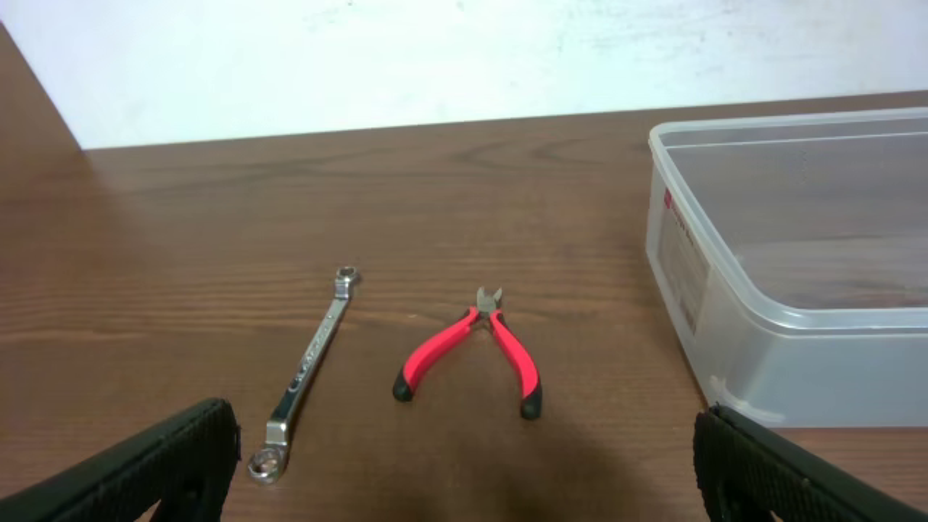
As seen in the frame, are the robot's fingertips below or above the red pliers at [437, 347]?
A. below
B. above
A
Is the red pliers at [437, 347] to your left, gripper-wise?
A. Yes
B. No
A
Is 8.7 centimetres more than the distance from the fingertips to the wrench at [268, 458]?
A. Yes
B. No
B
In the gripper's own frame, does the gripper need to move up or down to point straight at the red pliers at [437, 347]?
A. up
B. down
B
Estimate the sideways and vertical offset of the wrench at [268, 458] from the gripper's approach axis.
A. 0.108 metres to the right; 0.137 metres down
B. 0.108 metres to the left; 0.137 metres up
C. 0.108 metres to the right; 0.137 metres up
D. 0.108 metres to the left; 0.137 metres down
D
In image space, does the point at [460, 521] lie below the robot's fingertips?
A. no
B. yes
B
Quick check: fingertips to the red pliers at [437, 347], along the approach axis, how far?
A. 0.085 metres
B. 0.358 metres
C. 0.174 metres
C
